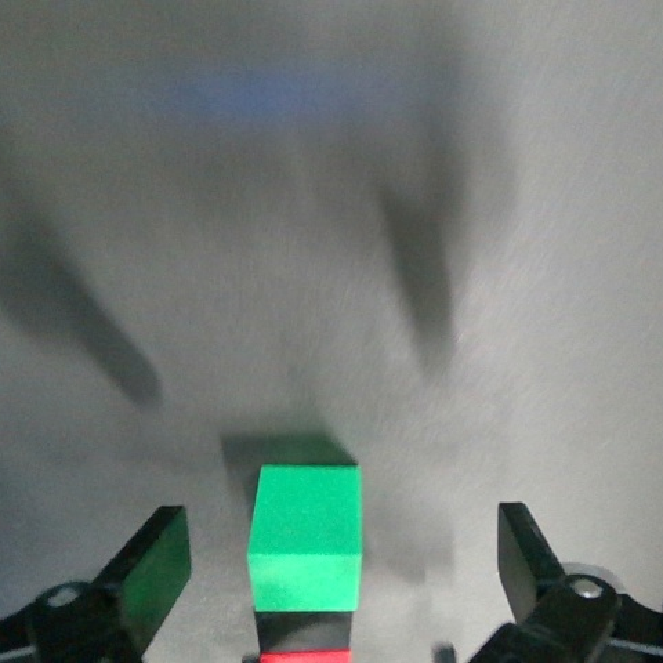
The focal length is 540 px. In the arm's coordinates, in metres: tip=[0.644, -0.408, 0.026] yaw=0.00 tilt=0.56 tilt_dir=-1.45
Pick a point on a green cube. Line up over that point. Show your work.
Green cube: at (307, 554)
Spot straight below the gripper: (345, 539)
Error right in the picture ≈ -0.010 m
Error up in the picture ≈ 0.009 m (measured in the arm's xy plane; from this camera angle, the point appears below the landing spot)
Picture right, in the arm's axes = (cos(yaw), sin(yaw)) = (cos(0.00), sin(0.00)) = (1.000, 0.000)
Picture up, in the arm's axes = (-sin(yaw), cos(yaw)) = (0.000, 1.000)
Move = error right × picture right + error up × picture up = -0.010 × (1.000, 0.000) + 0.009 × (0.000, 1.000) = (-0.010, 0.009) m
New position = tip + move = (0.644, -0.408) + (-0.010, 0.009) = (0.634, -0.399) m
Length of the move = √((-0.010)² + 0.009²) = 0.013 m
Lined up already (within 0.02 m)? 0.013 < 0.02, so yes
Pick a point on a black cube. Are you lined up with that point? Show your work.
Black cube: at (303, 634)
Spot straight below the gripper: (345, 539)
Error right in the picture ≈ -0.017 m
Error up in the picture ≈ -0.042 m
Picture right, in the arm's axes = (cos(yaw), sin(yaw)) = (cos(0.00), sin(0.00)) = (1.000, 0.000)
Picture up, in the arm's axes = (-sin(yaw), cos(yaw)) = (0.000, 1.000)
Move = error right × picture right + error up × picture up = -0.017 × (1.000, 0.000) + (-0.042) × (0.000, 1.000) = (-0.017, -0.042) m
New position = tip + move = (0.644, -0.408) + (-0.017, -0.042) = (0.627, -0.450) m
Length of the move = √((-0.017)² + (-0.042)²) = 0.045 m
Lined up (within 0.02 m)? 0.045 ≥ 0.02, so no
